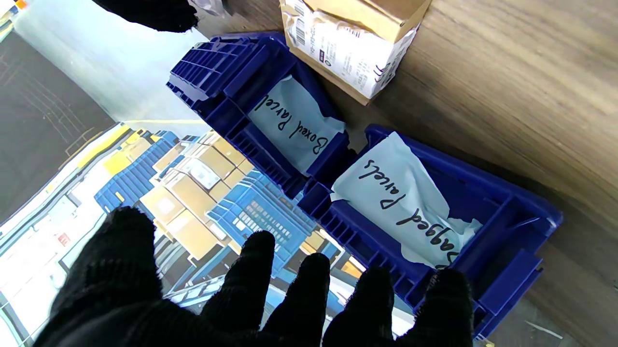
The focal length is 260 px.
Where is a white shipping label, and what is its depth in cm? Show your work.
Position in the image: (286, 116)
Edges: (275, 146), (315, 101)
Size in the image = √((315 - 275)² + (146 - 101)²) = 60 px
Physical size ≈ 8.2 cm
Distance from the camera = focal length × physical size / size in the image = 260 × 8.2 / 60 = 35.5 cm
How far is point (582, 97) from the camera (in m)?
0.139
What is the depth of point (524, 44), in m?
0.140
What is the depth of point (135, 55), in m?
0.713
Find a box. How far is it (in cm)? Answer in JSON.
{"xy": [187, 229], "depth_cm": 54.6}
